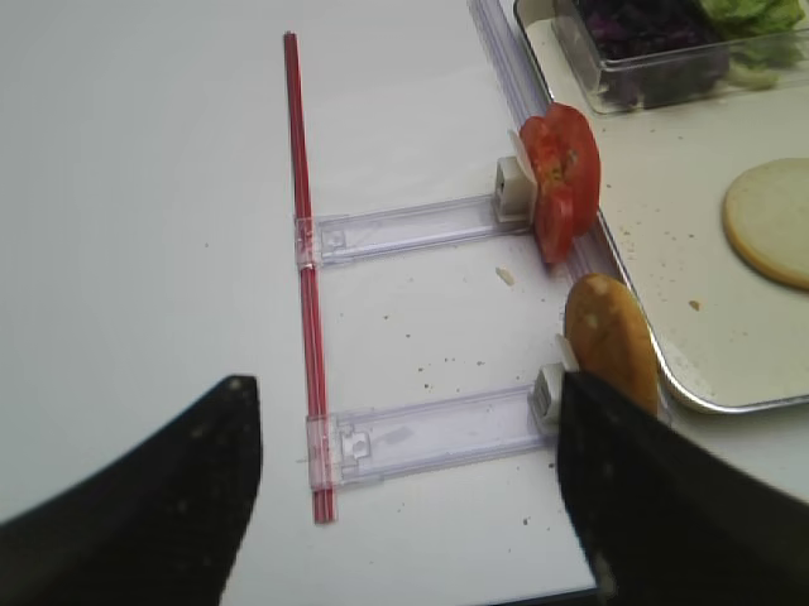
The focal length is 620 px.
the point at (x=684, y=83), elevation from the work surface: 1.7 cm
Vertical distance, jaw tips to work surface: 21.1 cm
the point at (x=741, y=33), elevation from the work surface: 3.5 cm
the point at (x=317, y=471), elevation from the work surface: 0.0 cm
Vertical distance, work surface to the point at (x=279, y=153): 0.0 cm
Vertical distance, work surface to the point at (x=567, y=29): 1.8 cm
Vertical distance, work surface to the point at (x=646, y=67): 3.4 cm
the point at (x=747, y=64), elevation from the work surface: 2.4 cm
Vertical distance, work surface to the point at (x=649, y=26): 3.1 cm
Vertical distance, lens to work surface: 32.7 cm
